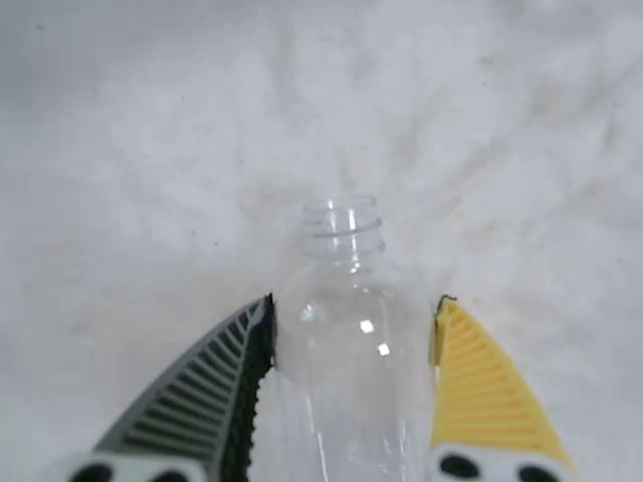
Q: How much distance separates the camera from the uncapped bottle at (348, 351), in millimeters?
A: around 134mm
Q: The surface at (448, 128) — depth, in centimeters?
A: around 12.5cm
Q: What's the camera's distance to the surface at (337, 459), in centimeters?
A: around 14.3cm
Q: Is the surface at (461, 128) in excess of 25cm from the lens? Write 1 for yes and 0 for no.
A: 0
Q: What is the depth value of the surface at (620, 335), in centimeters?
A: around 13.2cm
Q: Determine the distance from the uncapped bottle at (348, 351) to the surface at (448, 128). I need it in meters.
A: around 0.070m
